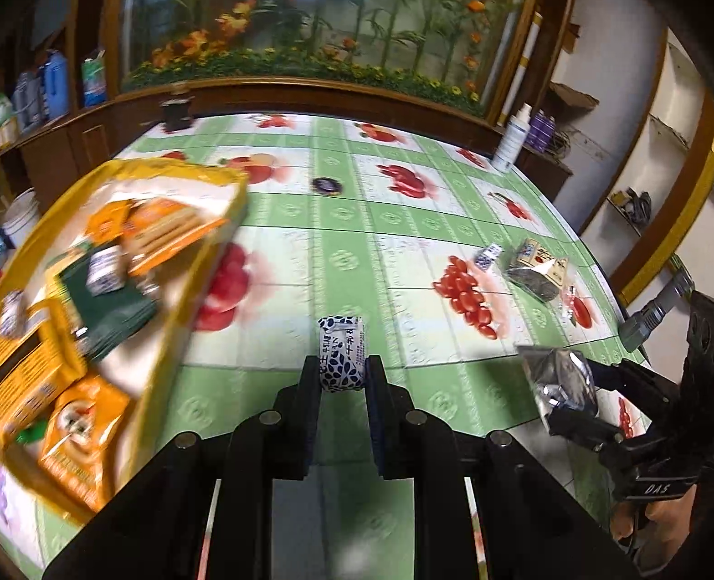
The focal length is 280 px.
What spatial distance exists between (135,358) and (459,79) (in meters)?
1.50

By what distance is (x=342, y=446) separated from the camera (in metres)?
0.14

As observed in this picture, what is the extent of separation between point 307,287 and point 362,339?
3.73 inches

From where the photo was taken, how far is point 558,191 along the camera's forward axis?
1288 millimetres

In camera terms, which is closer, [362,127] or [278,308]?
[278,308]

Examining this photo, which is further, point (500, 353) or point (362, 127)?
point (362, 127)

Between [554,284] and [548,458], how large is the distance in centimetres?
17.4

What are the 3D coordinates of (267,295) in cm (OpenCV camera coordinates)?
(-6.4, 0.4, 19.4)

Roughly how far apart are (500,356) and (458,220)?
0.607 ft

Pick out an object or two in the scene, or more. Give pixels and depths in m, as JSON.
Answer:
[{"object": "worktop", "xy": [401, 229], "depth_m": 0.279}, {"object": "small blue-and-white candy", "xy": [341, 357], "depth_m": 0.116}, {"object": "yellow snack box", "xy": [105, 284], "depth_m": 0.113}]

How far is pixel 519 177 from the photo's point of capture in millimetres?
529

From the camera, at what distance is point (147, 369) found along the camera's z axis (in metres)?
0.13

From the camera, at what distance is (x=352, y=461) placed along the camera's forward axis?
13.5cm

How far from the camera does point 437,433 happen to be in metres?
0.07

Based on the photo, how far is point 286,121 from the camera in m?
0.43

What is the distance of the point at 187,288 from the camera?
13.8 centimetres

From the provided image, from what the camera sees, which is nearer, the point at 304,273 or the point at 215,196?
the point at 304,273

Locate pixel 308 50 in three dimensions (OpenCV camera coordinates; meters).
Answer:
(-0.182, -0.989, 0.833)
